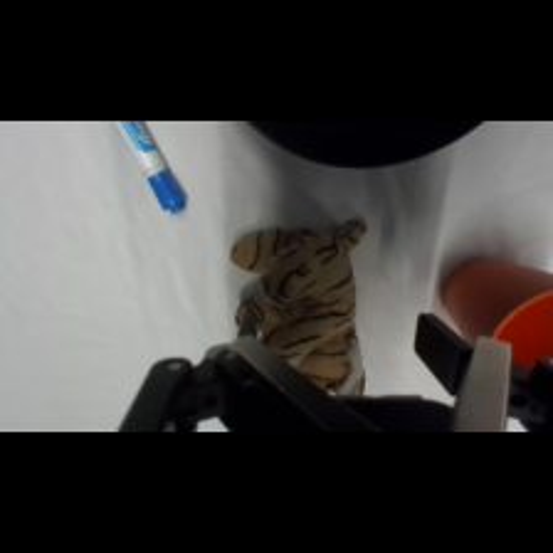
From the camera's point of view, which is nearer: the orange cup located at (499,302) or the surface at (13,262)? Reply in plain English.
The nearer to the camera, of the orange cup located at (499,302) and the surface at (13,262), is the orange cup located at (499,302).
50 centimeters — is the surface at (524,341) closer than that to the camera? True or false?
true
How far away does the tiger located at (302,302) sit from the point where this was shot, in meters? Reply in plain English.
The depth of the tiger located at (302,302) is 0.205 meters.
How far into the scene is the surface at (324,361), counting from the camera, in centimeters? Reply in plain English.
The camera sees the surface at (324,361) at a depth of 20.0 centimeters.
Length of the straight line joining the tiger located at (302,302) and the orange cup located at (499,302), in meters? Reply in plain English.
Straight-line distance, the tiger located at (302,302) to the orange cup located at (499,302): 0.115 meters.
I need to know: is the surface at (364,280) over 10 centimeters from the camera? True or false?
true
